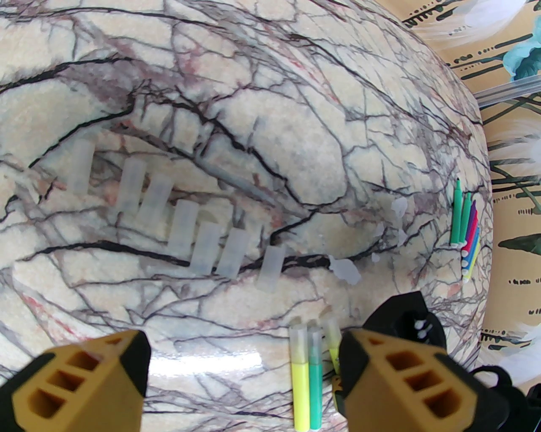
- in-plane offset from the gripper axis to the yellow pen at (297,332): right 5.2 cm, then down 10.9 cm
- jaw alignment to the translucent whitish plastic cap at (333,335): right 9.3 cm, then down 13.5 cm
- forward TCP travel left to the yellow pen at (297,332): 8.2 cm
